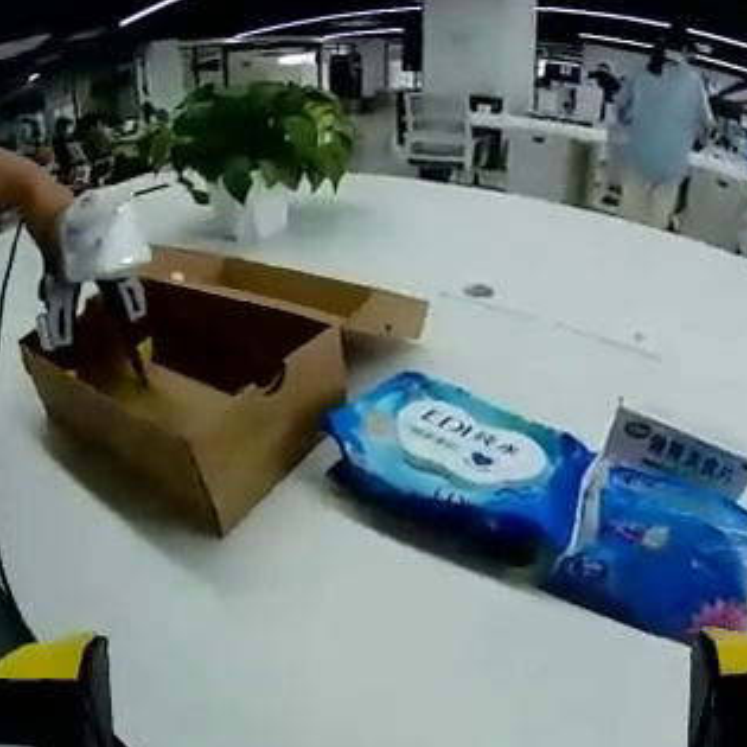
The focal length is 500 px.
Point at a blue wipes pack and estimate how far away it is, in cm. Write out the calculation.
Position in the image: (435, 454)
Endpoints: (335, 411), (575, 513)
Size in pixels = √((575 - 335)² + (513 - 411)²) = 261 px
Real size ≈ 17.6 cm
Depth = focal length × real size / size in pixels = 500 × 17.6 / 261 = 33.7 cm
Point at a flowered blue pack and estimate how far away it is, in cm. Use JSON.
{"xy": [667, 556], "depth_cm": 25.0}
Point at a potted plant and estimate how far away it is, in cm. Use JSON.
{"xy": [245, 145], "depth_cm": 67.7}
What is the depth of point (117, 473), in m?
0.369
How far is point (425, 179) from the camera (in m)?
3.412
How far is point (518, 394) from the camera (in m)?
0.450
